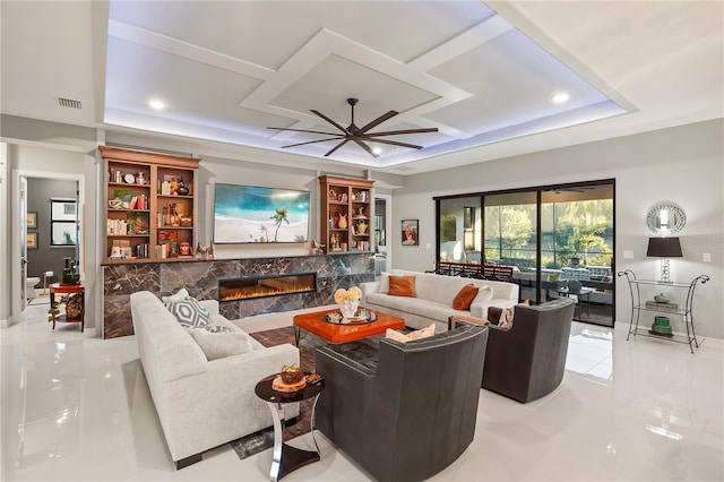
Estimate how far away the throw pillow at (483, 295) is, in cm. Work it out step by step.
Endpoints: (473, 303), (492, 287)
Real span ≈ 35.1 cm
Span in the image = sqrt((492 - 473)^2 + (303 - 287)^2) = 25 px
Focal length ≈ 360 px
Distance from the camera = focal length * real span / span in the image = 360 * 35.1 / 25 = 505.4 cm
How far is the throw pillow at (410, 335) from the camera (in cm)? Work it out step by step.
Endpoints: (385, 336), (435, 330)
Real span ≈ 36.1 cm
Span in the image = sqrt((435 - 385)^2 + (336 - 330)^2) = 50 px
Distance from the camera = focal length * real span / span in the image = 360 * 36.1 / 50 = 259.9 cm
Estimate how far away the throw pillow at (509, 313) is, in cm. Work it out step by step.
Endpoints: (527, 298), (501, 328)
Real span ≈ 37.1 cm
Span in the image = sqrt((527 - 501)^2 + (328 - 298)^2) = 40 px
Distance from the camera = focal length * real span / span in the image = 360 * 37.1 / 40 = 333.9 cm
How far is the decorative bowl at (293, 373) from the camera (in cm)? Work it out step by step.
Endpoints: (279, 374), (304, 374)
Real span ≈ 15.7 cm
Span in the image = 304 - 279 = 25 px
Distance from the camera = focal length * real span / span in the image = 360 * 15.7 / 25 = 226.1 cm
